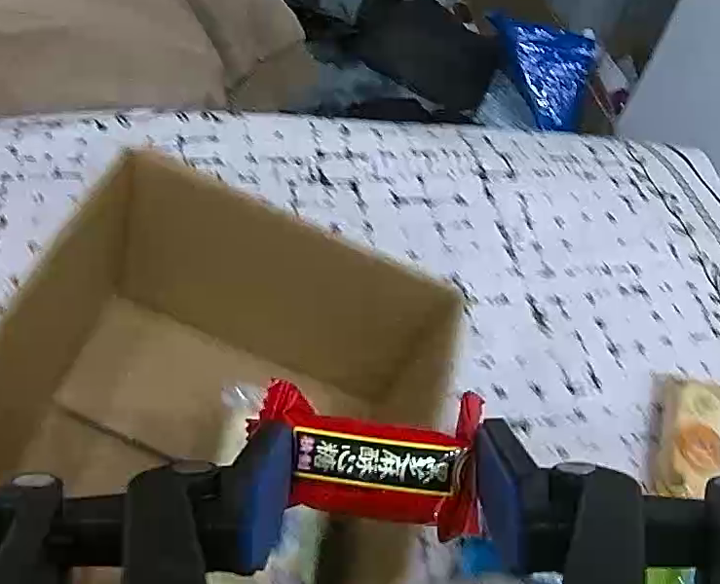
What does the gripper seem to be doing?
moving a wrapped candy
How far into the scene is the red candy bar located at (372, 463), counting from the camera? (in m)
0.132 metres
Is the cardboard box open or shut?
open
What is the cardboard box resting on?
a white surface with black marks
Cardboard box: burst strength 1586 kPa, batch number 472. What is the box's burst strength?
1586 kPa
